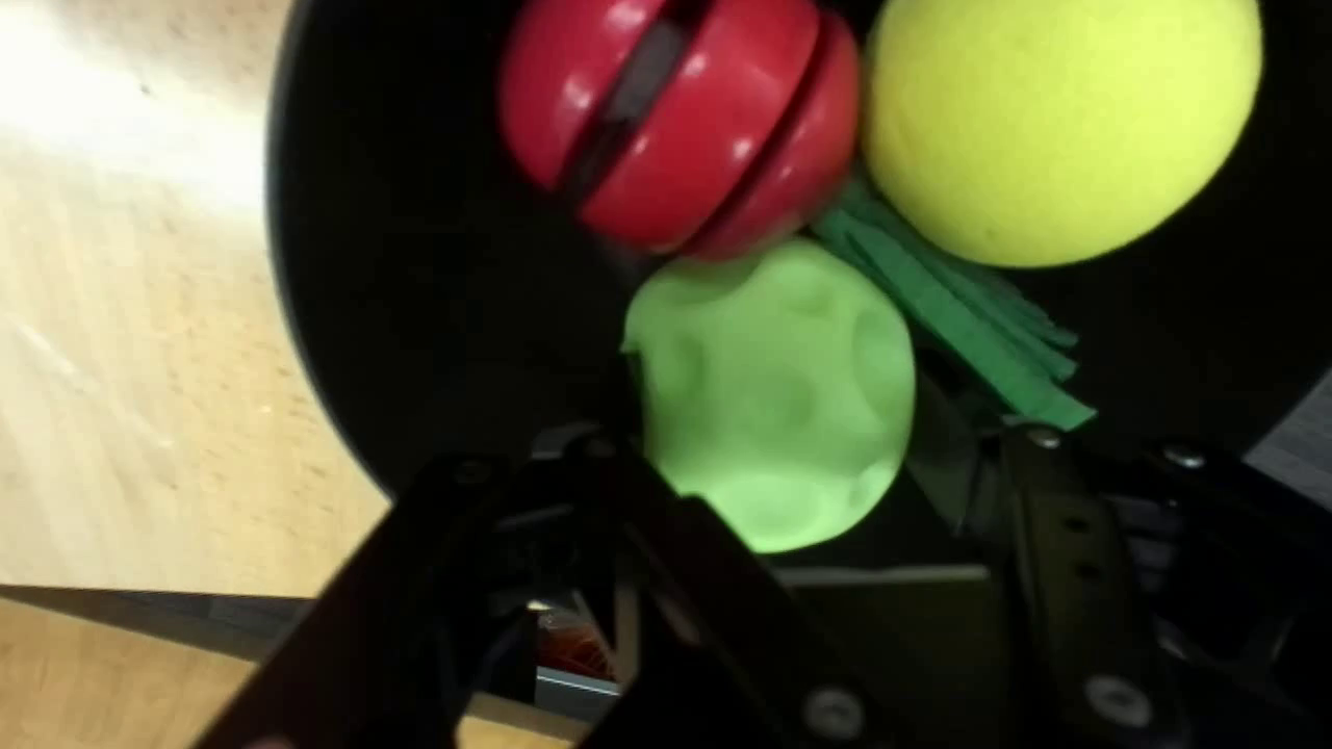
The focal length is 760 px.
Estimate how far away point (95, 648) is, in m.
0.48
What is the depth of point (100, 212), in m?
0.17
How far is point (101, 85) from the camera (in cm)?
15.7
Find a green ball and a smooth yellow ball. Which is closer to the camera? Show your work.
Green ball: at (765, 334), depth ≈ 14.0 cm
Smooth yellow ball: at (1010, 66), depth ≈ 11.0 cm
Depths: 11.0 < 14.0
Closer to the camera: smooth yellow ball
